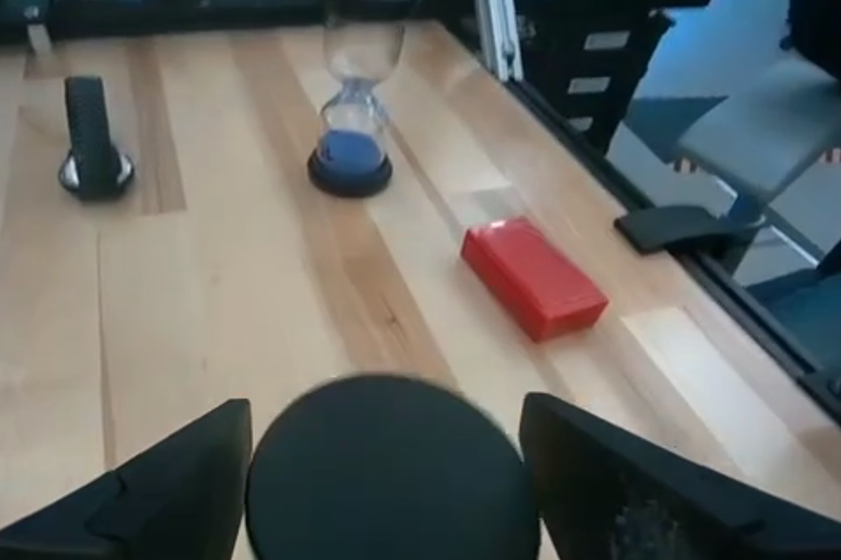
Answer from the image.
Which way along the image's horizontal axis does the blue-sand timer need to go to meet the red block at pixel <550, 295>? Reply with left or right.

Right.

With the blue-sand timer as the fixed target, is the red block at pixel <550, 295> moved down or up in the image?

Up.

